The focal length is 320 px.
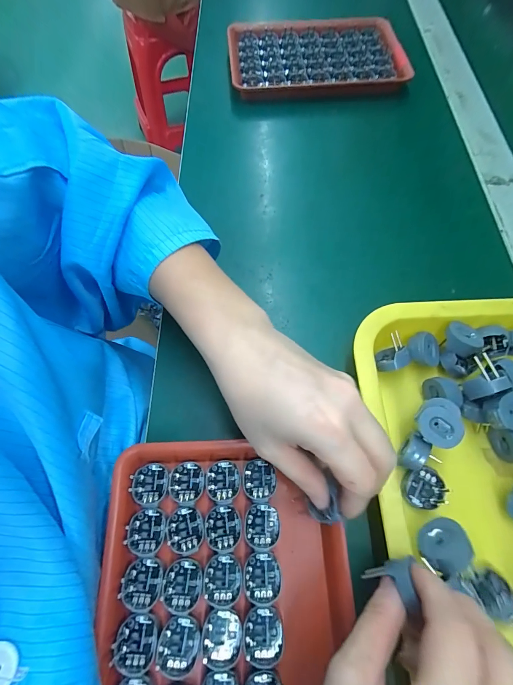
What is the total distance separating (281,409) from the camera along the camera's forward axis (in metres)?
0.170

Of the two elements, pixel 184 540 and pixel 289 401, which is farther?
pixel 184 540

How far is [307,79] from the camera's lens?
44.7 cm

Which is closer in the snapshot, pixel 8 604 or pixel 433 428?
pixel 8 604

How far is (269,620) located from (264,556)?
0.034 m

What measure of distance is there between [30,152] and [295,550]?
307 mm

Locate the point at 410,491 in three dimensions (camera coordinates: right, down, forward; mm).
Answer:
(111, 107, 230)

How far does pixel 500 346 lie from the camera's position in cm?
26.2

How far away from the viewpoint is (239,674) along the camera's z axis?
19.1cm

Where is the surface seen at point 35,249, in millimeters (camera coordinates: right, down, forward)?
(-147, -61, 213)

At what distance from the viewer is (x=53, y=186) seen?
208 mm

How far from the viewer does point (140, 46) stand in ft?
4.139

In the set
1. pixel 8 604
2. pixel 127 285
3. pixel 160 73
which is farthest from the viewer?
pixel 160 73

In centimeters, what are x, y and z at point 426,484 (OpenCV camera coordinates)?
(12.2, 10.2, 23.1)

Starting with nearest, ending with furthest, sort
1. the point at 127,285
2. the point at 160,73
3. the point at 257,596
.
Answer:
the point at 257,596 < the point at 127,285 < the point at 160,73

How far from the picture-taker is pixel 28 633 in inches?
5.82

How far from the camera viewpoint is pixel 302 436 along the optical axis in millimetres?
164

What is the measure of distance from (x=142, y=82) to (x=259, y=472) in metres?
1.788

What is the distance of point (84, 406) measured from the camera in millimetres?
205

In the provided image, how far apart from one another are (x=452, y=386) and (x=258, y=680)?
0.230 metres

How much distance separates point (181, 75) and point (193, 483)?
1.909m

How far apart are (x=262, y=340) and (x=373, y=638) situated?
15.8cm

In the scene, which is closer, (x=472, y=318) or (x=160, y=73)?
(x=472, y=318)
